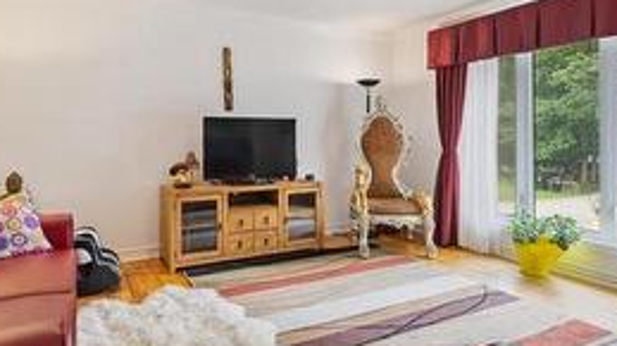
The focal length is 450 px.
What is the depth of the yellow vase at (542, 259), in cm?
322.9
